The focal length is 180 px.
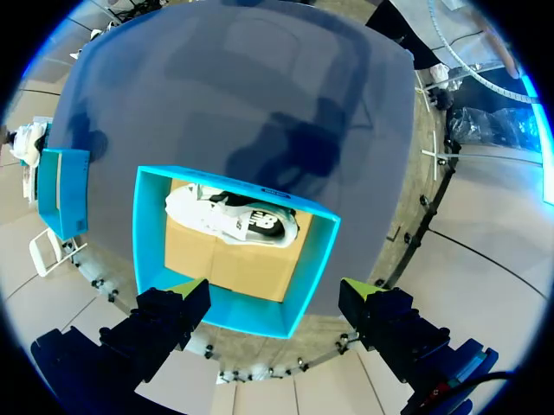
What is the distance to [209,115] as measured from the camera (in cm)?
37.3

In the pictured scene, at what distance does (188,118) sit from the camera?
1.216 feet

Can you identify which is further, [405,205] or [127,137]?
[405,205]

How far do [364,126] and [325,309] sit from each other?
540mm

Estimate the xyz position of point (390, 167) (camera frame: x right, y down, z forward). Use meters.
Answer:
(0.311, -0.120, 0.414)

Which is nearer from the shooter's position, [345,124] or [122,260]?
[345,124]

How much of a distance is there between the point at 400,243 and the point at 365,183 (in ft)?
4.30

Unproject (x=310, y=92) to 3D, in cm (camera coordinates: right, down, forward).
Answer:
(8.4, -28.7, 37.0)

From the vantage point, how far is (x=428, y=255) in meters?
1.10

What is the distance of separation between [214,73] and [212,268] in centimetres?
51.2

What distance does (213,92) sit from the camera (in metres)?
0.36

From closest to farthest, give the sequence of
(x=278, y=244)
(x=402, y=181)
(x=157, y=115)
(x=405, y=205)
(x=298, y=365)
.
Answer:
(x=278, y=244)
(x=157, y=115)
(x=402, y=181)
(x=405, y=205)
(x=298, y=365)

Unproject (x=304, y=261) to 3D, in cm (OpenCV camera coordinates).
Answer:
(6.5, 11.2, 39.9)

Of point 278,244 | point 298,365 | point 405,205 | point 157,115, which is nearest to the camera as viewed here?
point 278,244

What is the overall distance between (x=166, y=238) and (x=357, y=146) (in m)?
0.55

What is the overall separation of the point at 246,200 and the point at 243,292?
0.27 metres

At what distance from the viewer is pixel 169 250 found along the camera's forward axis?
432mm

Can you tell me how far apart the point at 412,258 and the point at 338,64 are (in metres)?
1.60

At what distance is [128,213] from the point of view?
0.41 meters

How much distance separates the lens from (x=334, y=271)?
1.538 feet

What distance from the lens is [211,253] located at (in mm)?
439

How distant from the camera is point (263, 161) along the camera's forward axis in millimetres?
402

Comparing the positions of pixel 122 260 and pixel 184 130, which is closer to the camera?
pixel 184 130
